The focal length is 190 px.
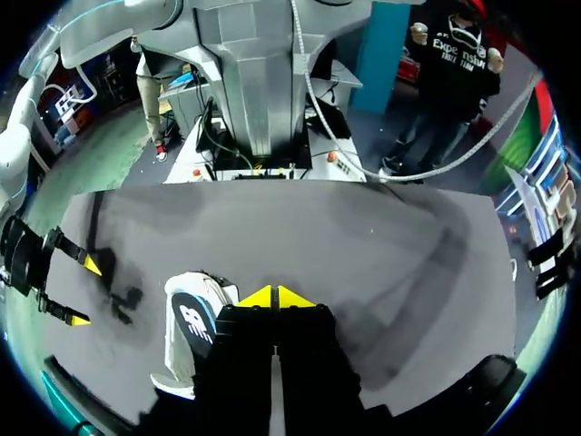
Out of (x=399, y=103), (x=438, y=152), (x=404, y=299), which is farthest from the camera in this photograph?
(x=399, y=103)

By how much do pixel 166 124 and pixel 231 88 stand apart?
187.1cm

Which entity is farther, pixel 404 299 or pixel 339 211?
pixel 339 211

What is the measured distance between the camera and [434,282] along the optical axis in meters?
0.285

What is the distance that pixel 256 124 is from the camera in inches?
24.11

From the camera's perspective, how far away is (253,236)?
0.348 m

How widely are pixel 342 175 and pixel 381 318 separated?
0.552 m

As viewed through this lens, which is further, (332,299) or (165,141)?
(165,141)

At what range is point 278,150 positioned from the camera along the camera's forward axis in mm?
746

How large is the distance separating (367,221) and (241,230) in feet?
0.804

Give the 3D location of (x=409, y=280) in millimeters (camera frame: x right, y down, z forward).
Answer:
(240, 120, 295)

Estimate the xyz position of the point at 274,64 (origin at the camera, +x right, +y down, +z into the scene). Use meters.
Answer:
(-0.026, -0.440, 0.423)

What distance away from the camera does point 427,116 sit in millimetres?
878

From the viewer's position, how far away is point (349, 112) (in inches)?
76.83

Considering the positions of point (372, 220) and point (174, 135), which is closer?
point (372, 220)

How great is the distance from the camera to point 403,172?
4.354 ft

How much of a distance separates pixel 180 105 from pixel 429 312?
1.391m

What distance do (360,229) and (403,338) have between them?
230mm

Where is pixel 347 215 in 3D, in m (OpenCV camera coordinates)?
(0.125, -0.003, 0.366)

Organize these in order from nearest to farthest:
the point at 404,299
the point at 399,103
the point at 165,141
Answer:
the point at 404,299
the point at 165,141
the point at 399,103

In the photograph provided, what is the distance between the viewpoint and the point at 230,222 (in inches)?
14.24

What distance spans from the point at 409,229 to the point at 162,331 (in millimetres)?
530

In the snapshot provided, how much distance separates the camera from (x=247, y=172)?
71.3 centimetres
